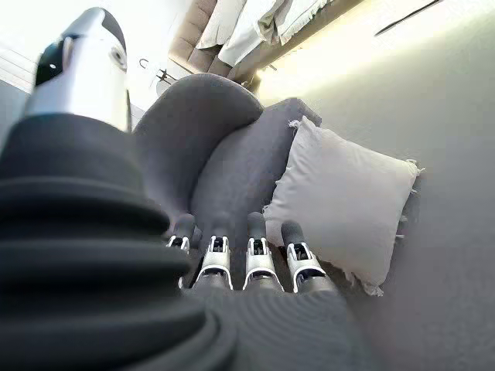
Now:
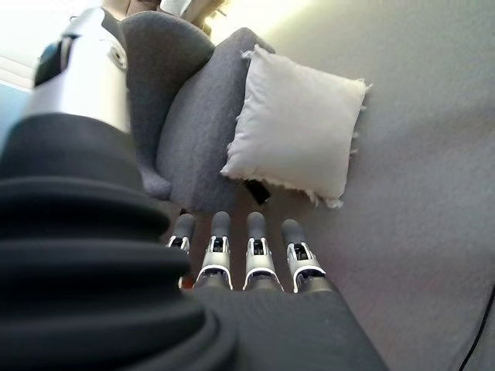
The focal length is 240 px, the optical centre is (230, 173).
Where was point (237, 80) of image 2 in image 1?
[281, 146]
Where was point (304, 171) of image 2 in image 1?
[342, 250]
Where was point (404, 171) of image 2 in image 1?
[458, 276]
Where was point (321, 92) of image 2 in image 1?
[367, 171]
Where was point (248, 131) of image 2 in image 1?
[286, 199]
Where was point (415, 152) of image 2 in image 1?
[472, 256]
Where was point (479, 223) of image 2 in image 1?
out of view
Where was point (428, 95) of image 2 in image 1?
[488, 194]
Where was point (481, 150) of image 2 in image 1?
out of view
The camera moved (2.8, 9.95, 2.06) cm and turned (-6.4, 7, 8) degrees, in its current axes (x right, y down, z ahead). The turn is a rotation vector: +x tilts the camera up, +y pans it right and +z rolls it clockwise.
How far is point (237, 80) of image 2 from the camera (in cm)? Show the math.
Match in image 1: (281, 146)
Lens distortion: small
Without the rotation = (281, 146) rotated by (6.4, -7, -8) degrees = (246, 114)
Shift in y = 114 - 80 = 34 px
Pixels from centre = 114 - 173 = -59 px
Depth = (focal length * move down - pixels from centre * move ahead) / shift = (240 * 9.95 - (-59) * 2.06) / 34 = (2388 - (-121.54)) / 34 = 2509.54 / 34 = 73.8 cm
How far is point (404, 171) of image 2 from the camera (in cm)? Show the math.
Match in image 1: (458, 276)
Lens distortion: too large to triangulate
Estimated depth ~ 62.0 cm
